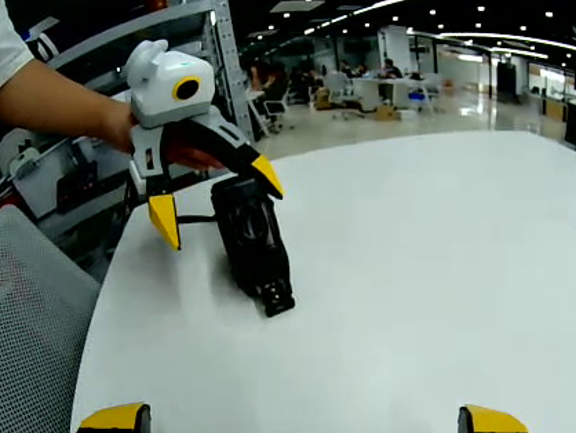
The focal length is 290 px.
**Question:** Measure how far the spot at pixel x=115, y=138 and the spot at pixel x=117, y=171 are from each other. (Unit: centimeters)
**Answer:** Roughly 97 cm in a straight line.

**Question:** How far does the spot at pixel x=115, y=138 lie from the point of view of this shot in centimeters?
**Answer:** Around 28 cm.

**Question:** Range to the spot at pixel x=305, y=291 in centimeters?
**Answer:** The spot at pixel x=305, y=291 sits about 23 cm away.

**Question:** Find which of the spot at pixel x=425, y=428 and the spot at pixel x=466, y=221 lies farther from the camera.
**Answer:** My answer is the spot at pixel x=466, y=221.

